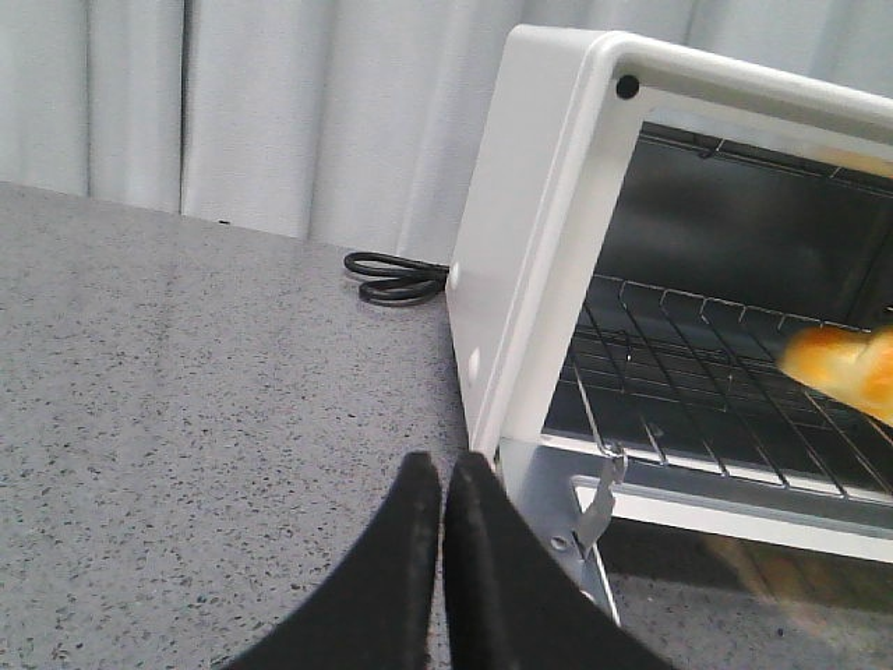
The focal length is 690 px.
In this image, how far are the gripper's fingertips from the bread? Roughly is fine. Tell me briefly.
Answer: Distance from the fingertips to the bread: 251 mm.
